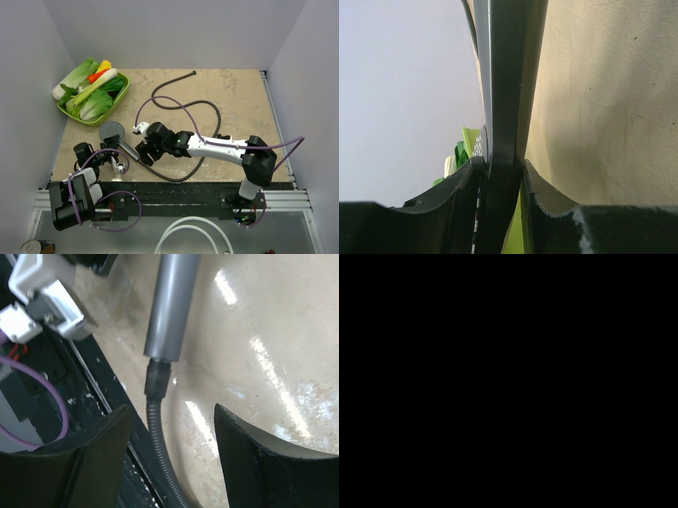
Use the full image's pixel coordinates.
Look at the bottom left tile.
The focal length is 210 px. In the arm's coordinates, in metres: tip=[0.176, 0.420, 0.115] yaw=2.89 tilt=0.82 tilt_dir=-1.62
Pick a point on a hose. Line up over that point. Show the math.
Hose: pixel (159, 450)
Spot straight below the gripper: (191, 393)
Error right in the picture ≈ -0.024 m
Error up in the picture ≈ -0.051 m
Picture right, in the arm's axes = (cos(yaw), sin(yaw)) = (cos(2.89), sin(2.89)) = (-0.969, 0.249)
Picture up, in the arm's axes = (-sin(yaw), cos(yaw)) = (-0.249, -0.969)
Move = error right × picture right + error up × picture up = -0.024 × (-0.969, 0.249) + (-0.051) × (-0.249, -0.969) = (0.036, 0.043) m
Goal = tip + move = (0.176, 0.420) + (0.036, 0.043) = (0.212, 0.463) m
Length of the move = √(0.036² + 0.043²) = 0.056 m
Lined up before moving (within 0.02 m)? 0.056 ≥ 0.02, so no
